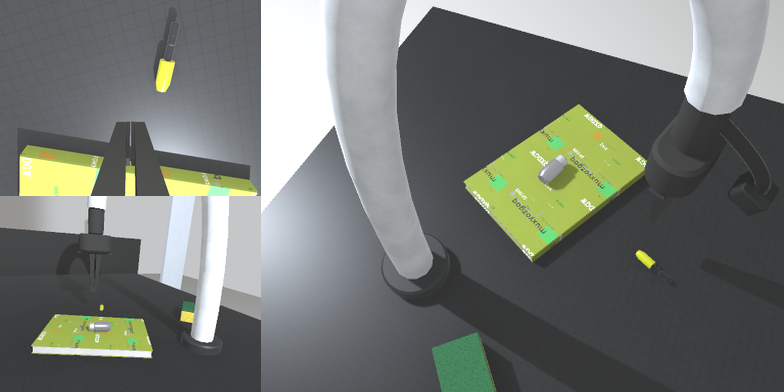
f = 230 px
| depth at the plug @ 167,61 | 18 cm. |
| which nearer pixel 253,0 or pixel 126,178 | Pixel 253,0. |
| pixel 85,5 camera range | 18 cm. |
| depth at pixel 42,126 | 22 cm. |
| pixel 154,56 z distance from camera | 19 cm. |
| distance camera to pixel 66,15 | 18 cm. |
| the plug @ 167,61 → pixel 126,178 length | 12 cm. |
